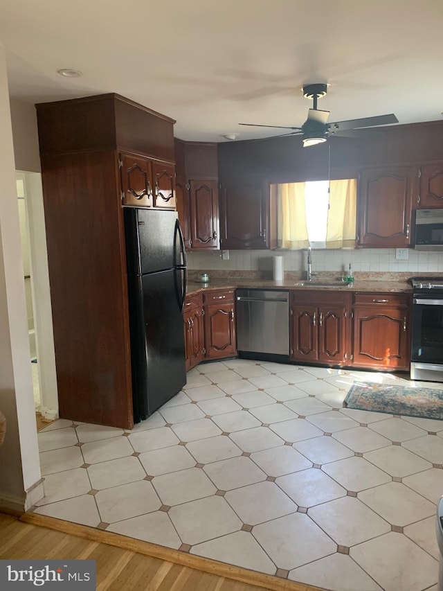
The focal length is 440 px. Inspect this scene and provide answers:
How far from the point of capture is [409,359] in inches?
171

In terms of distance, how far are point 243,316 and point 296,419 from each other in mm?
1635

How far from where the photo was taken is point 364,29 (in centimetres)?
214

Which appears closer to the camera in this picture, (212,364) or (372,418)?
(372,418)

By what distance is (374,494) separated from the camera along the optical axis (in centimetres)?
255

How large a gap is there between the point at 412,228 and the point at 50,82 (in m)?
3.50

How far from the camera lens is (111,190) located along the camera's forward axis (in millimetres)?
3135

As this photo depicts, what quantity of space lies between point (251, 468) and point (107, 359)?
135 cm

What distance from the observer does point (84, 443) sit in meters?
3.21

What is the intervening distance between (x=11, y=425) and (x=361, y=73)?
117 inches

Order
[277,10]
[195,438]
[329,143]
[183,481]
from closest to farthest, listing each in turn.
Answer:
[277,10] < [183,481] < [195,438] < [329,143]

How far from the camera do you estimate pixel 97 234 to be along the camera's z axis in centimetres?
322

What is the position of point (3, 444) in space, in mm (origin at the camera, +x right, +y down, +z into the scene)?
(-1238, 844, 2479)

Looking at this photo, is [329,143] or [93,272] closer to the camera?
[93,272]

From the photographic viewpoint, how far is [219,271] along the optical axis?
5.53 meters

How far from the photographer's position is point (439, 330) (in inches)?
162

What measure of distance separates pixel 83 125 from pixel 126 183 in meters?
0.51

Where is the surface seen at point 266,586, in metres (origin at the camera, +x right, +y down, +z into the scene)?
(0.20, 1.27, 1.91)

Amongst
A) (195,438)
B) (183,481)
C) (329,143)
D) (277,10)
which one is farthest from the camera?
(329,143)

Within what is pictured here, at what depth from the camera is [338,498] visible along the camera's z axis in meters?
2.52

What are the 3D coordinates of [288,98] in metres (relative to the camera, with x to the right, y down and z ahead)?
(0.50, -1.49, 3.30)

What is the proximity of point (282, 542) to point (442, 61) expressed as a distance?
2.85 meters

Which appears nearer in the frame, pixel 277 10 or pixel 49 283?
pixel 277 10
